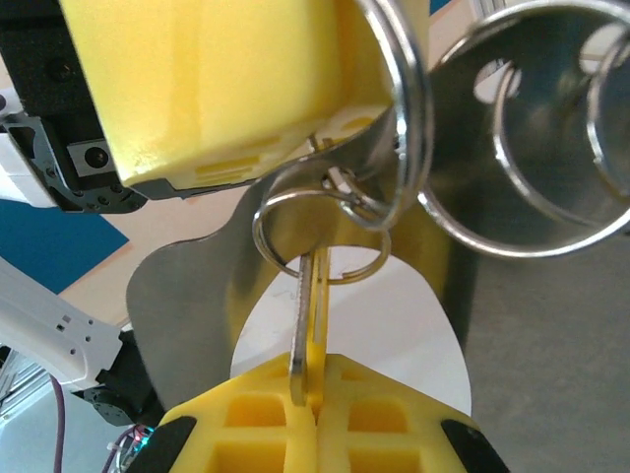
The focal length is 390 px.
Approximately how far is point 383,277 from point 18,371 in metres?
0.88

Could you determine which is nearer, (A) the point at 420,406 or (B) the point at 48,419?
(A) the point at 420,406

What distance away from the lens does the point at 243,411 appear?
0.07 meters

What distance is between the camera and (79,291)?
0.72 meters

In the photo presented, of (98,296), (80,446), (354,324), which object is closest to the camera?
(354,324)

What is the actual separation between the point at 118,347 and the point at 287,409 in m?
0.43

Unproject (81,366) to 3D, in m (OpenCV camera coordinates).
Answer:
(-0.235, 0.131, 0.389)

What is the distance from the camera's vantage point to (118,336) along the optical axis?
1.423 ft

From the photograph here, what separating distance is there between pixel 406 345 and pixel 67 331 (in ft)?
1.14

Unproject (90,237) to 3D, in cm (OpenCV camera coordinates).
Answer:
(-39.1, 0.3, 67.4)

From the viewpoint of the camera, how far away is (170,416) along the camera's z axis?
0.07 meters

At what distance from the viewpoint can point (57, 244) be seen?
66.4cm

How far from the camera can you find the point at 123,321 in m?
0.78

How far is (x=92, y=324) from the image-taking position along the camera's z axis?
1.354 feet

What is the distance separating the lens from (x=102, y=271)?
711 millimetres

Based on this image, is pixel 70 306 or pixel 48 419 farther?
pixel 48 419

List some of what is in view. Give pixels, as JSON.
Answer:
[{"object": "small split ring", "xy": [264, 212]}, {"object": "thin flat key", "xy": [303, 305]}, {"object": "keyring", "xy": [405, 108]}]

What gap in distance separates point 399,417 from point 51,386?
0.89 meters
